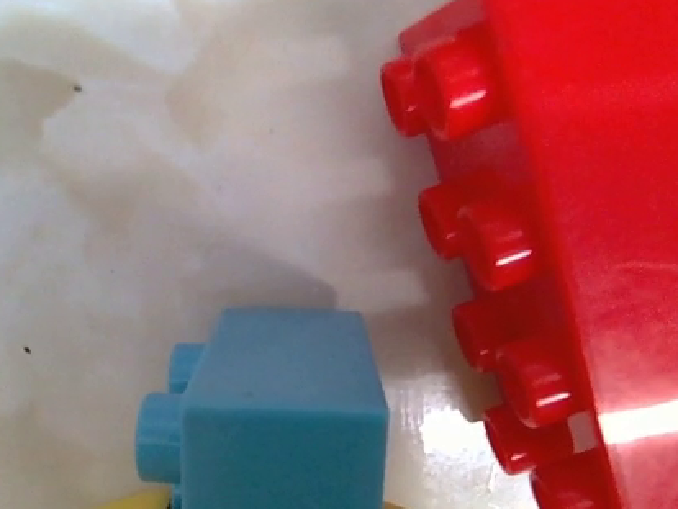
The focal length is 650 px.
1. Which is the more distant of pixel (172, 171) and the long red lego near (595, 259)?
The more distant is pixel (172, 171).
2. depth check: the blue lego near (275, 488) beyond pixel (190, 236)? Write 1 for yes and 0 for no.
0
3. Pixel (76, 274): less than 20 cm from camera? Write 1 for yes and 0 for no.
1
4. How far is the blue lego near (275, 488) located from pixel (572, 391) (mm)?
Just about 32 mm.
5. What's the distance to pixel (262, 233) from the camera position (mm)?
I'd estimate 88 mm.
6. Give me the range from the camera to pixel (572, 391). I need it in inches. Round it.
3 in or so.
